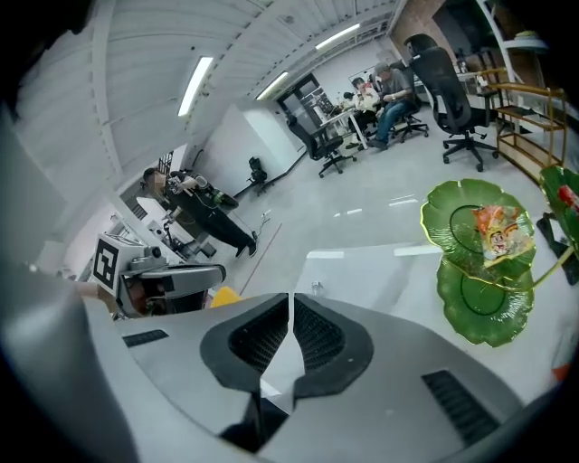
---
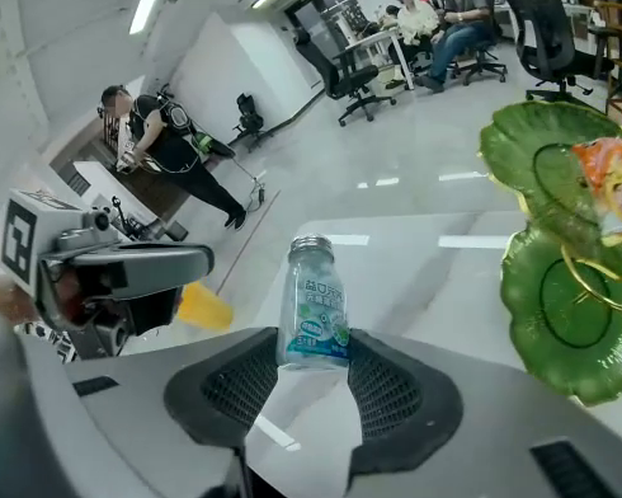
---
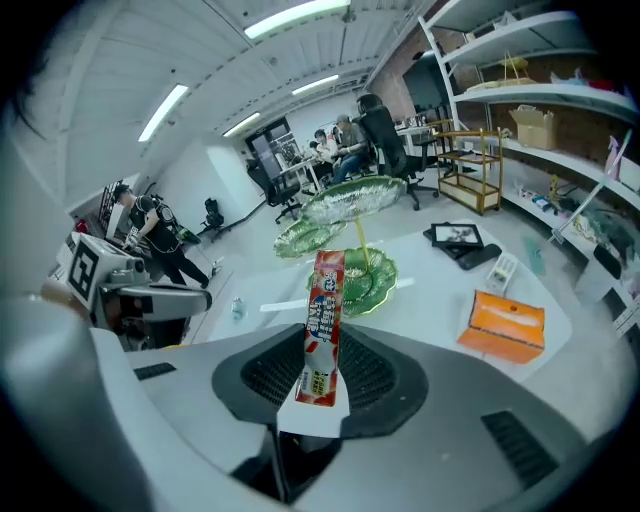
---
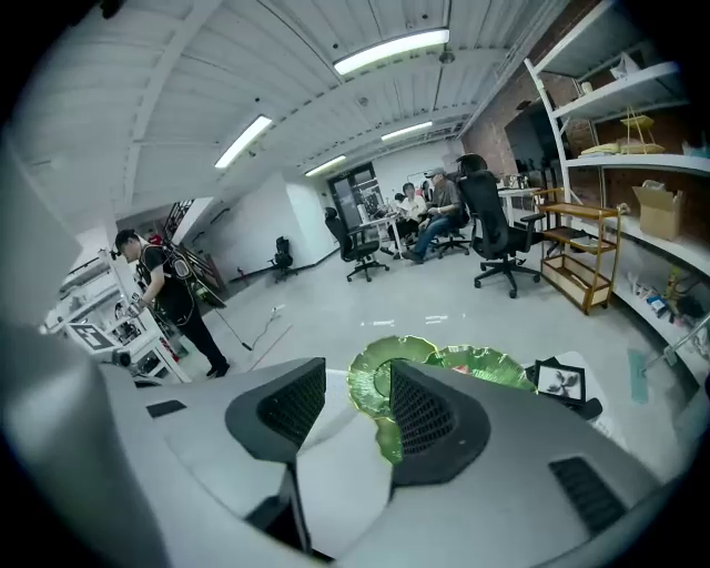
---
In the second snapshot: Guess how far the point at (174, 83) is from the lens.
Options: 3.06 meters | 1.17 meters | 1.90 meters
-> 3.06 meters
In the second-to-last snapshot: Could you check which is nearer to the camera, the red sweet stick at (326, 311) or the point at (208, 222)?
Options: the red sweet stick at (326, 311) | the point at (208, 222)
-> the red sweet stick at (326, 311)
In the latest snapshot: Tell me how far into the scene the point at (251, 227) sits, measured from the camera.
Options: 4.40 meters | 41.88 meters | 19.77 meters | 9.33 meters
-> 4.40 meters
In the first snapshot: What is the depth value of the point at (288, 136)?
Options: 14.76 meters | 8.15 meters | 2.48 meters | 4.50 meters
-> 4.50 meters
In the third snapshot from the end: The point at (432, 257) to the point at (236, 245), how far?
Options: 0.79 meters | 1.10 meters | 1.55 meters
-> 1.55 meters
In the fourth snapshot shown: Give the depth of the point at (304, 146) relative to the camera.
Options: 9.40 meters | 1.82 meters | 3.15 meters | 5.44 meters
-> 3.15 meters
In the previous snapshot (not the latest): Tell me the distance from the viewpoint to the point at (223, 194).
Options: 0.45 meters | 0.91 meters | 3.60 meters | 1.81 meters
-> 3.60 meters
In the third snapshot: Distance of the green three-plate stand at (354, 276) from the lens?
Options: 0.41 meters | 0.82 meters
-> 0.41 meters
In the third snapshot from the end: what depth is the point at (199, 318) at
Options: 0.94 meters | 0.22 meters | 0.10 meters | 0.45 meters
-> 0.94 meters
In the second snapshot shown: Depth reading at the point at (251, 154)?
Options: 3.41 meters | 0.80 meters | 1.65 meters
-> 3.41 meters
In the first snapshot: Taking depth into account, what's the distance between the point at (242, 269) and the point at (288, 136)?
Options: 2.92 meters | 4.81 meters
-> 4.81 meters
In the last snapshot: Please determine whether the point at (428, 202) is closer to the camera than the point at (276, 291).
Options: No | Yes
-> Yes
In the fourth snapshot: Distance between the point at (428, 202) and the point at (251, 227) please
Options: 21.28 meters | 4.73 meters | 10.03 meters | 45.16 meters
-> 4.73 meters
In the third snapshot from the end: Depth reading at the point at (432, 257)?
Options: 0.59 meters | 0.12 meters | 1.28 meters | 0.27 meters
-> 0.27 meters
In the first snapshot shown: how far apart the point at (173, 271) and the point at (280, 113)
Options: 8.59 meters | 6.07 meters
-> 6.07 meters
